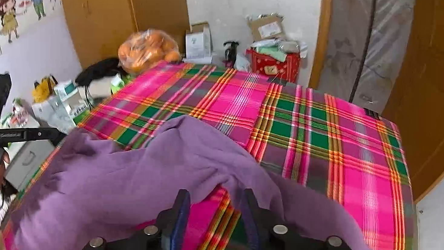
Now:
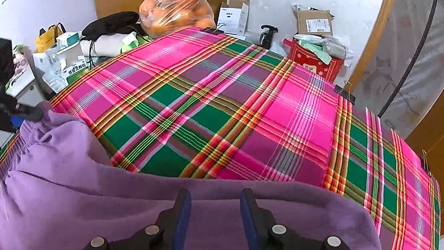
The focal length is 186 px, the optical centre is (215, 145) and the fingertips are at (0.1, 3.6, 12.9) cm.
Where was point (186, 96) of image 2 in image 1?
[161, 110]
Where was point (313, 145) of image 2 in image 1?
[243, 118]
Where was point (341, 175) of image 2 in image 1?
[266, 131]
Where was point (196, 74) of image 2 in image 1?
[166, 96]
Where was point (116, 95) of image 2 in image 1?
[119, 118]
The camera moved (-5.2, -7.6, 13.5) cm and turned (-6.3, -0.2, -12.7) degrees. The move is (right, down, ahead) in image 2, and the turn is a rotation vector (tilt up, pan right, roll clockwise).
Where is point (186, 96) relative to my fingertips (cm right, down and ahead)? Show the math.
Match in image 1: (161, 110)
Lens distortion: too large to triangulate
Estimated depth ~ 23.9 cm
Right of the camera ~ -3.9 cm
Down from the camera ~ -6.5 cm
Offset = (right, down, depth) - fingertips = (-3.9, -6.5, 23.9) - (0.1, 3.6, 12.9) = (-4.0, -10.1, 11.0) cm
If I closed now, would that point be between the fingertips? no
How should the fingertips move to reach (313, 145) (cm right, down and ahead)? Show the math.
Match in image 1: (243, 118)
Lens distortion: too large to triangulate
Estimated depth ~ 20.4 cm
Right of the camera ~ 11.9 cm
Down from the camera ~ 0.0 cm
Offset = (right, down, depth) - fingertips = (11.9, 0.0, 20.4) - (0.1, 3.6, 12.9) = (11.8, -3.6, 7.5) cm
If I closed now, would that point be between the fingertips? no
